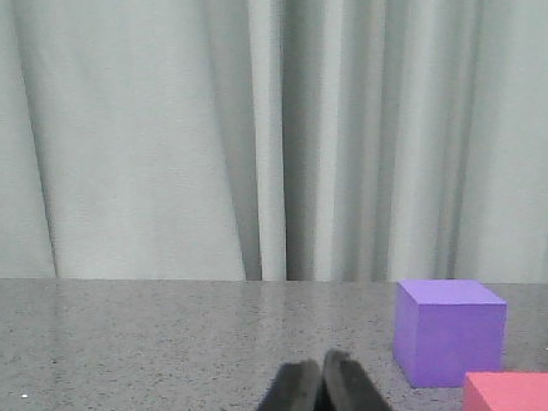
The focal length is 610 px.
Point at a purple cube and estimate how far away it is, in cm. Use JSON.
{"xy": [449, 321], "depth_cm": 40.8}
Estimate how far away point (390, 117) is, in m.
0.667
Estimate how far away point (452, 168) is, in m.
0.690
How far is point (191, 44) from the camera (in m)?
0.612
